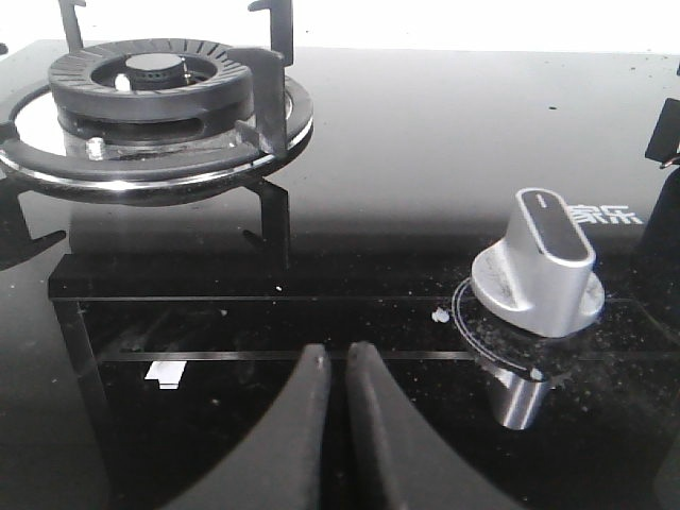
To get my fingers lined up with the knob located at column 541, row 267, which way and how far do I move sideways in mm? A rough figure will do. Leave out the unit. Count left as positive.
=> -60
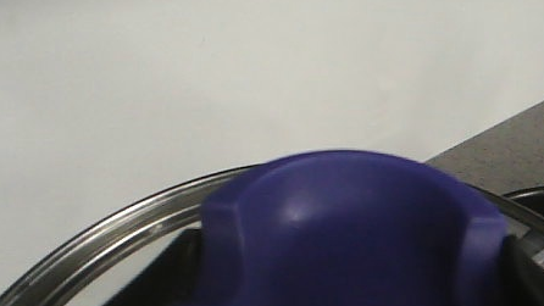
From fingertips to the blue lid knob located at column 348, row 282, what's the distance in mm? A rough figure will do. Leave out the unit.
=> 8
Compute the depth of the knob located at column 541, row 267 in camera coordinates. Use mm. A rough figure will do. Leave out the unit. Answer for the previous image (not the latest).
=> 155
